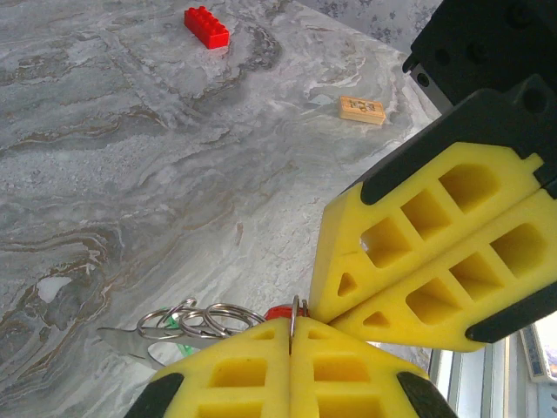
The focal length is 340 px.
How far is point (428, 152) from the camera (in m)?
0.080
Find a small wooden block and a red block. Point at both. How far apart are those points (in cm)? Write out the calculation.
Small wooden block: pixel (352, 108), depth ≈ 43.8 cm
Red block: pixel (205, 26), depth ≈ 44.8 cm
Difference in the image plane ≈ 22.2 cm
Depth difference = 44.8 - 43.8 = 1.0 cm
Distance = sqrt(difference in the image plane^2 + depth difference^2) = sqrt(22.2^2 + 1.0^2) = 22.2 cm
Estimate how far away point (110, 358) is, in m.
0.233
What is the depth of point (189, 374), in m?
0.064
